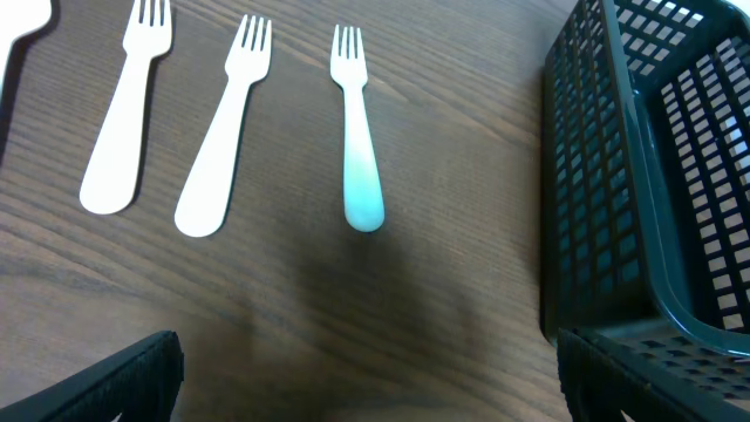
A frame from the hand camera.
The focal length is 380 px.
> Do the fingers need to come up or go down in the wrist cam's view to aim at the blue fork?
Up.
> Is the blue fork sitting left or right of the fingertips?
Left.
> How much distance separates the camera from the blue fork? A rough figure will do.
Approx. 0.24 meters.
